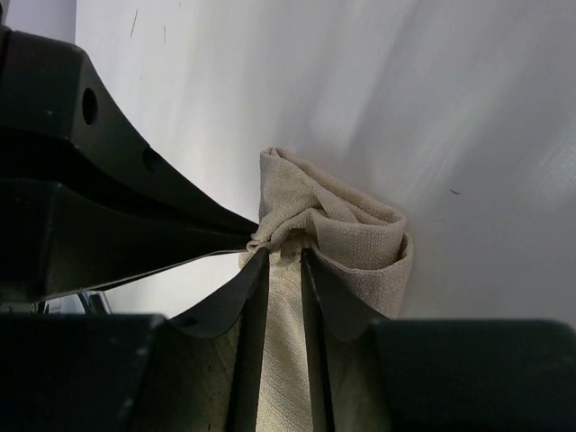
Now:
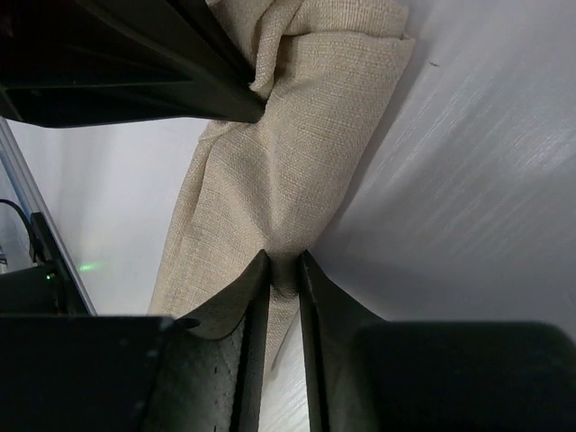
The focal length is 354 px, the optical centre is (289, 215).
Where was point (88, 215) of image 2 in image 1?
[141, 302]
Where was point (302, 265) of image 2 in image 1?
on the gripper
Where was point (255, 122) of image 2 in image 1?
moved
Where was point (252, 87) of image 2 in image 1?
moved
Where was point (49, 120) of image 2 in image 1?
moved
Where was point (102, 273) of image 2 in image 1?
hidden
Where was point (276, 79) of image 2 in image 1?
moved
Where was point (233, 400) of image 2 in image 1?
on the gripper
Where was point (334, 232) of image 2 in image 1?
hidden
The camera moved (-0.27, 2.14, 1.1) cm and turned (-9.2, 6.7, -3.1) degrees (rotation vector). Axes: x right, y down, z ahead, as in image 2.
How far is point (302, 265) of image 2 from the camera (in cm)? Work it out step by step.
In image 1: it moves with the camera, so can't triangulate
Depth by eye ~ 12.4 cm
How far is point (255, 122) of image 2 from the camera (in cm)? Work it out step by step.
In image 1: it moved, so can't triangulate
Depth by eye ~ 14.1 cm
